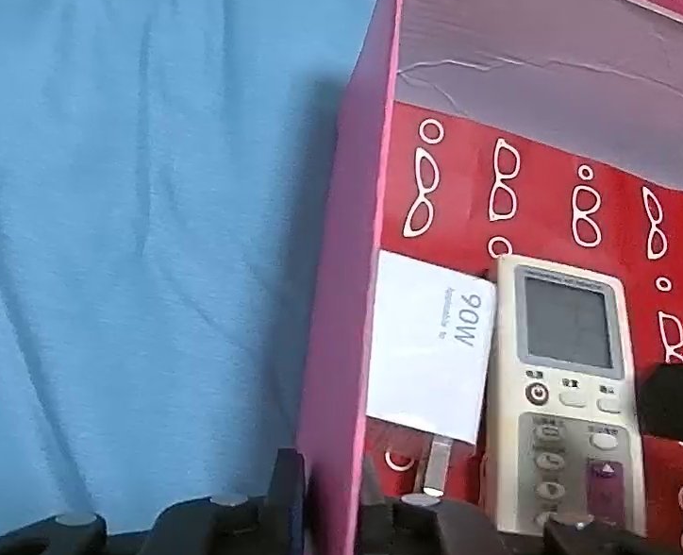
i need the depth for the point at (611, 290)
about 24.2 cm
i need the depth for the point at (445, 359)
about 21.5 cm
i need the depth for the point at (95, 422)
about 20.8 cm
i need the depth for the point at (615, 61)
about 26.7 cm
